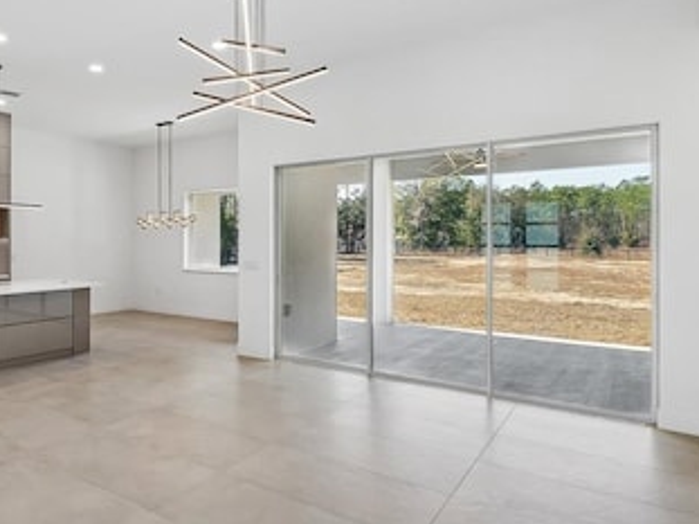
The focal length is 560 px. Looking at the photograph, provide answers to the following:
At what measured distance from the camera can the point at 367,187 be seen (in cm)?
604

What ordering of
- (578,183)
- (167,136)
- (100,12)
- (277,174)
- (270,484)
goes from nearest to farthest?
(270,484) → (100,12) → (578,183) → (277,174) → (167,136)

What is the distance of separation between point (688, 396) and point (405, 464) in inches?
91.1

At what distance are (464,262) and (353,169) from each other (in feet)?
4.87

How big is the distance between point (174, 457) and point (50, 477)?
77 cm

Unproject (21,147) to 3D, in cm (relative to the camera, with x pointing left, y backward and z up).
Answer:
(537, -806, 187)

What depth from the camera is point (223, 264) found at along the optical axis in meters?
10.0

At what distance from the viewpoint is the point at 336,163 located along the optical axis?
20.3ft

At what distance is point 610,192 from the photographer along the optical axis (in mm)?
5169

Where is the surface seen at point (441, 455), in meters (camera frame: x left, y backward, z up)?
(-0.52, -4.03, -1.24)

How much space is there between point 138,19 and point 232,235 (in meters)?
5.81

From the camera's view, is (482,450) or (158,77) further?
(158,77)

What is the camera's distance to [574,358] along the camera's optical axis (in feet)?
19.6

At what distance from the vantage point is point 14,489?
2.89 meters

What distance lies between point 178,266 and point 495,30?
688 cm

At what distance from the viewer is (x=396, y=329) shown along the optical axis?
6.30 metres

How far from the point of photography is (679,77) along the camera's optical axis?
4.77 meters

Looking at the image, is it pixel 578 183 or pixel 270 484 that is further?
pixel 578 183

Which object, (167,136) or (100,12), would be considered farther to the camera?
(167,136)

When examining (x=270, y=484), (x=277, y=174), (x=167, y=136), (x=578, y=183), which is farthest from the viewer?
(x=167, y=136)

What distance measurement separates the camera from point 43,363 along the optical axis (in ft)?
19.0

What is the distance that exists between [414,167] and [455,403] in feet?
7.36

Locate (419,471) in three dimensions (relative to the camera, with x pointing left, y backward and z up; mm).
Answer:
(-354, -3726, -1251)
